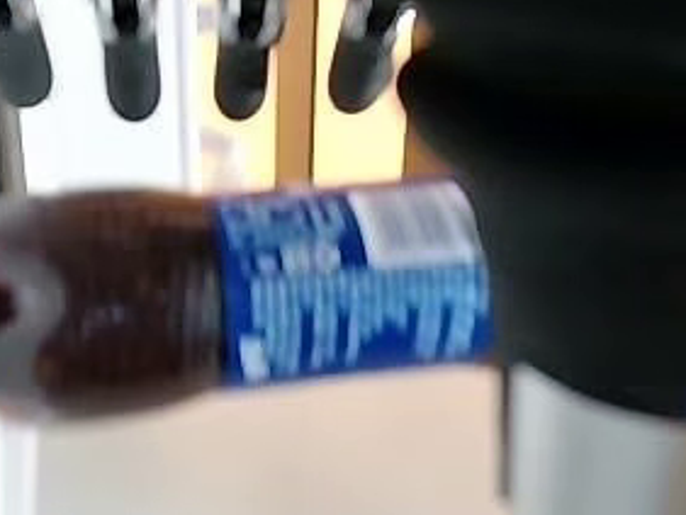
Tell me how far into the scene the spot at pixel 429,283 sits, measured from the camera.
18.8 centimeters.
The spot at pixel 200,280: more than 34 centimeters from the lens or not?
Nope.
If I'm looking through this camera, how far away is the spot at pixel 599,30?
5.6 centimeters.
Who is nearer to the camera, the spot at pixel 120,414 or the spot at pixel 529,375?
The spot at pixel 529,375.
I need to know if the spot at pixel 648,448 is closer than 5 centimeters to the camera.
Nope.
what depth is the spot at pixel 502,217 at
6.7 centimeters.
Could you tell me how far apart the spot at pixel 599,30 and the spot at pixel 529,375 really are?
3.3 centimeters.
